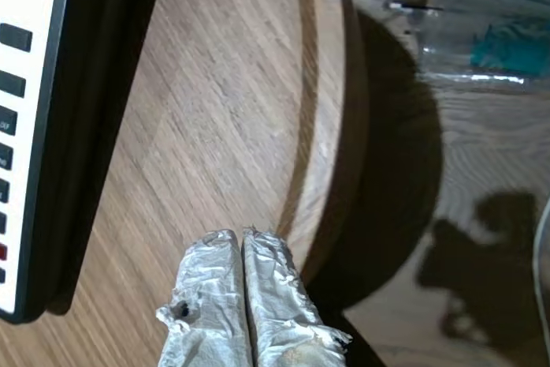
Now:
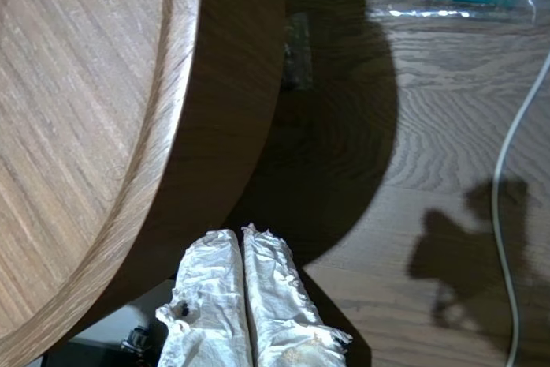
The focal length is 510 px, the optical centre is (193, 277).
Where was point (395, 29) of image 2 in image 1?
[442, 89]
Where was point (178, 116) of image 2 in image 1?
[307, 247]
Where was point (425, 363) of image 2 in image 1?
out of view
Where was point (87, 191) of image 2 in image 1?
hidden
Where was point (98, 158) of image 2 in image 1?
hidden
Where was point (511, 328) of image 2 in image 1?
out of view
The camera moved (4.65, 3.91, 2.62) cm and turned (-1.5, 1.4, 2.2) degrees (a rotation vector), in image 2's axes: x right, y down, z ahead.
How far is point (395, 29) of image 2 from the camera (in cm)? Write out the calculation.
Same point in image 1: (442, 89)
Lens distortion: small
Corrected for the turn = (442, 89) rotated by (1.5, -1.4, -2.2) degrees = (422, 67)
Shift in y = 67 − 29 = 38 px
Pixels from centre = 67 − 277 = -210 px
Depth = (focal length × move down − pixels from centre × move ahead) ÷ shift = (510 × 3.91 − (-210) × 2.62) ÷ 38 = (1994.1 − (-550.2)) ÷ 38 = 2544.3 ÷ 38 = 67.0 cm
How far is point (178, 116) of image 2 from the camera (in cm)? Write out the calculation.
Same point in image 1: (307, 247)
Lens distortion: small
Corrected for the turn = (307, 247) rotated by (1.5, -1.4, -2.2) degrees = (293, 230)
Shift in x = 293 − 178 = 115 px
Pixels from centre = 293 − 193 = 100 px
Depth = (focal length × move right − pixels from centre × move ahead) ÷ shift = (510 × 4.65 − 100 × 2.62) ÷ 115 = (2371.5 − 262) ÷ 115 = 2109.5 ÷ 115 = 18.3 cm
